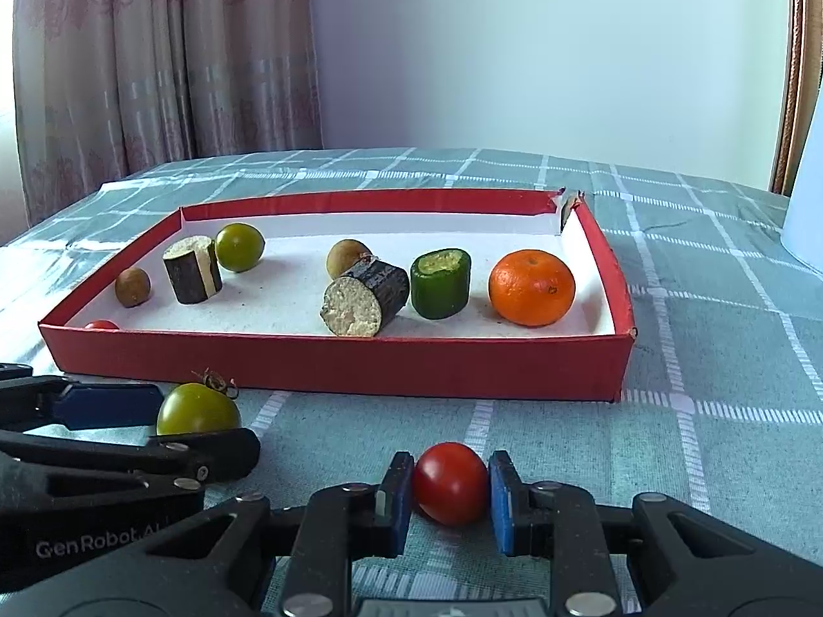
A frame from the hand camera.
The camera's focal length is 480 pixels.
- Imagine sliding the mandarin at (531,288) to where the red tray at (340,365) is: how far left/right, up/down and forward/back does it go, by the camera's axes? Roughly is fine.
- 3 inches left, 1 inch down, 1 inch back.
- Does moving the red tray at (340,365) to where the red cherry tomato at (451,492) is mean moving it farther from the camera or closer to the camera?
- Closer.
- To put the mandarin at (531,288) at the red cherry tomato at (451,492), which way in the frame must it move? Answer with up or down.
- Down.
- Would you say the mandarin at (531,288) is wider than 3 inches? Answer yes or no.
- No.
